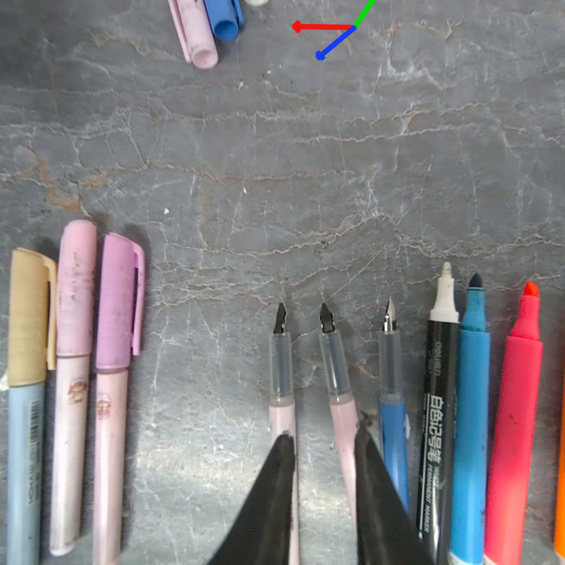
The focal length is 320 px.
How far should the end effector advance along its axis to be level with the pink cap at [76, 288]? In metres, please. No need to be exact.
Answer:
Something like 0.06 m.
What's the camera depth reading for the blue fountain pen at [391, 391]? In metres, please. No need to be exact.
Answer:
Roughly 0.15 m from the viewpoint.
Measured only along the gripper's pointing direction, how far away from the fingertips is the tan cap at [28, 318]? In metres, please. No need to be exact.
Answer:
Approx. 0.06 m.
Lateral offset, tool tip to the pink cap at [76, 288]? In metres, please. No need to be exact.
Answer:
Looks like 0.11 m left.
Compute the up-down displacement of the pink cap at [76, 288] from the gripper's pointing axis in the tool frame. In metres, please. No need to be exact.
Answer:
Approximately 0.02 m up.
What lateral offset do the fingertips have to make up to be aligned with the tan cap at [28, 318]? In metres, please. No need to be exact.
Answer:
Close to 0.13 m left.
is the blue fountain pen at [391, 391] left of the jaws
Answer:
No
